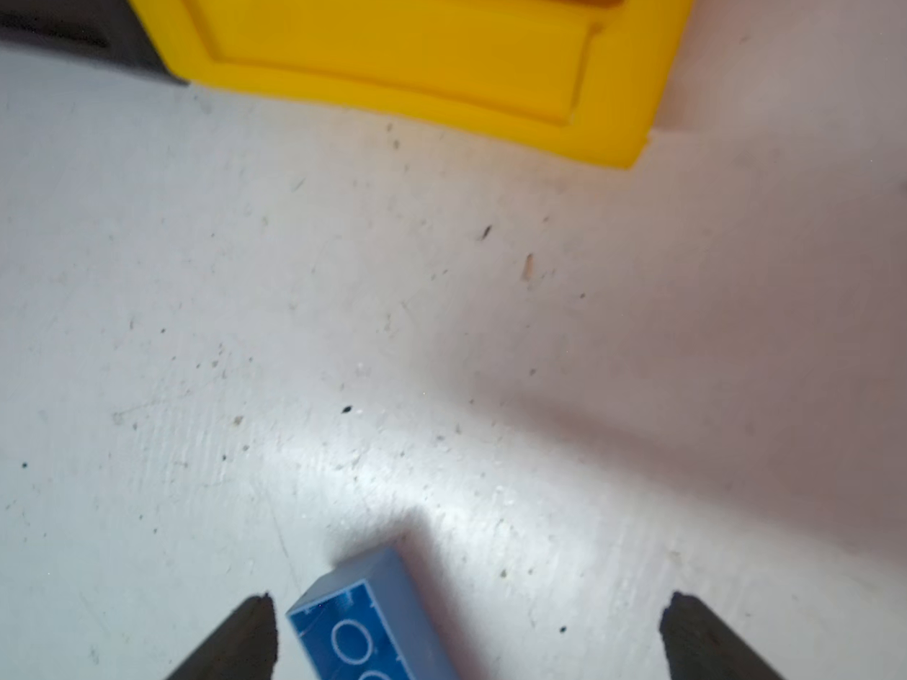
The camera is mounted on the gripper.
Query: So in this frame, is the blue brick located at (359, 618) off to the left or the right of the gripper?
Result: Left.
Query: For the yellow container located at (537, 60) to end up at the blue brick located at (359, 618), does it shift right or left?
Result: Left.
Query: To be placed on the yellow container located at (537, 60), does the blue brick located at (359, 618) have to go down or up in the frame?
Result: Up.
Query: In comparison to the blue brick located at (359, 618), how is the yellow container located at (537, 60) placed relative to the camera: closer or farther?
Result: Closer.
